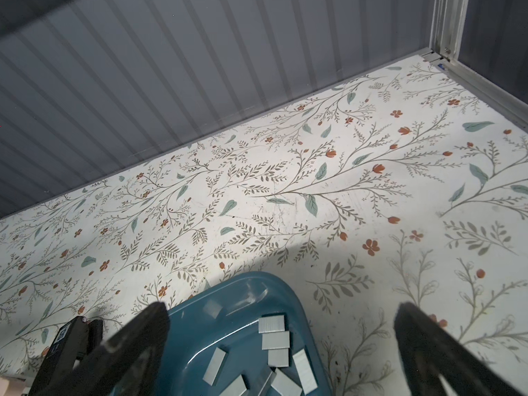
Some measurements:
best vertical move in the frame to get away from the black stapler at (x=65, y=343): up
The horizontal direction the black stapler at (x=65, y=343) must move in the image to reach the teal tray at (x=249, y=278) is right.
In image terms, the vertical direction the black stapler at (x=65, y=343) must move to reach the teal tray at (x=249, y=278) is up.
